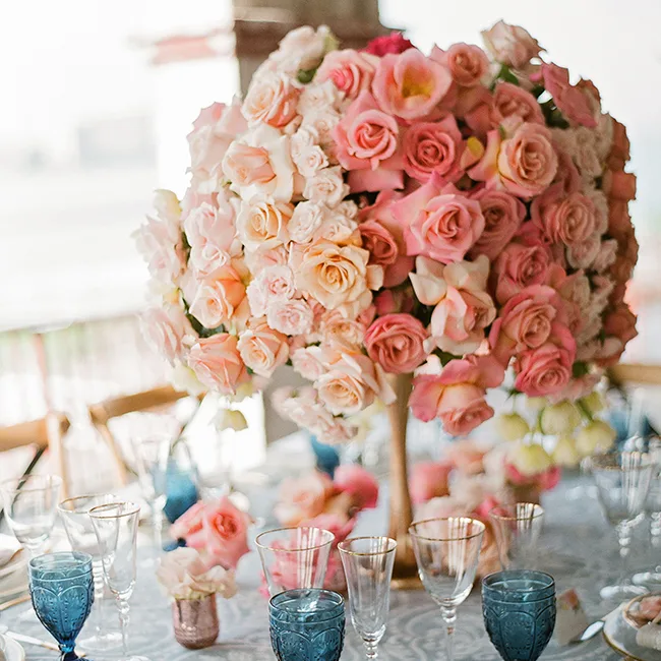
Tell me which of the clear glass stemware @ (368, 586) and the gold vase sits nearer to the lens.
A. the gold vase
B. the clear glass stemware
B
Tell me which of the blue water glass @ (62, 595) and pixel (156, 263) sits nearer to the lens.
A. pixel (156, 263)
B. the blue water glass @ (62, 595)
B
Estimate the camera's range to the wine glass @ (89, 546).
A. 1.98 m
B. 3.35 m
A
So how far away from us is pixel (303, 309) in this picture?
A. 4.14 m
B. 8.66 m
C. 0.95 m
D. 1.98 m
D
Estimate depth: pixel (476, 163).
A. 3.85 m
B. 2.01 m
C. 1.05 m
B
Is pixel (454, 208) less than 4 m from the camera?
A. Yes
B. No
A
